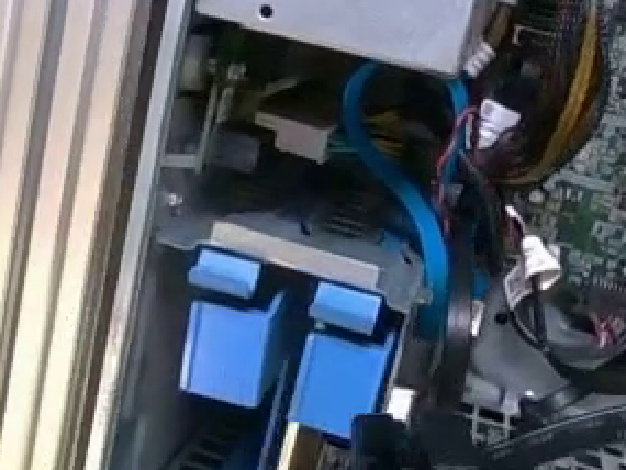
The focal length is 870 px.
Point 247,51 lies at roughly 23.1 centimeters from the camera.
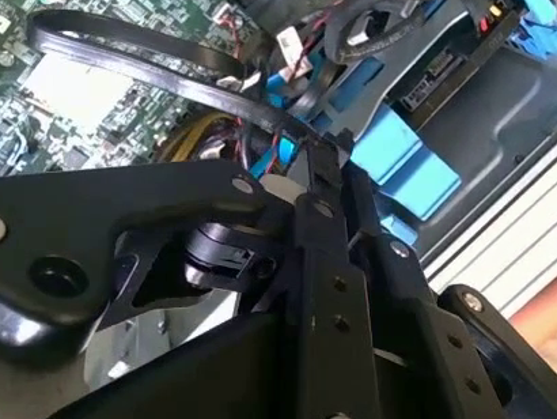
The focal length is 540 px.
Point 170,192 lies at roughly 9.9 centimeters from the camera.
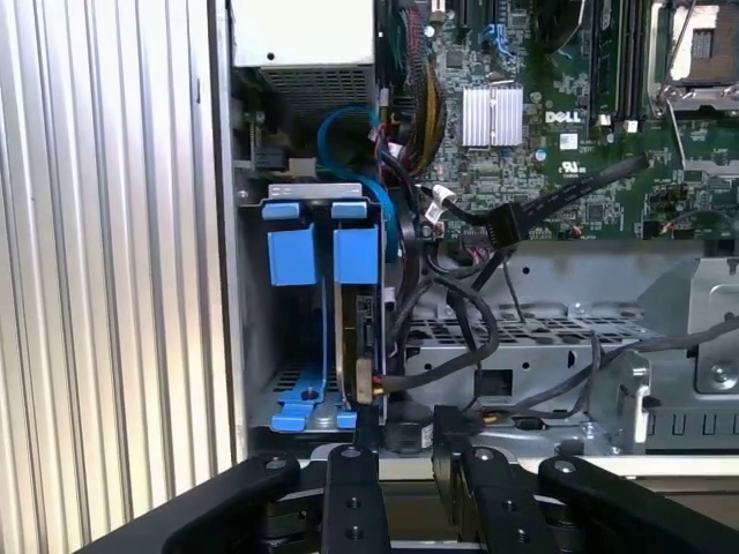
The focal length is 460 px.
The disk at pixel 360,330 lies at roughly 22.7 centimeters from the camera.
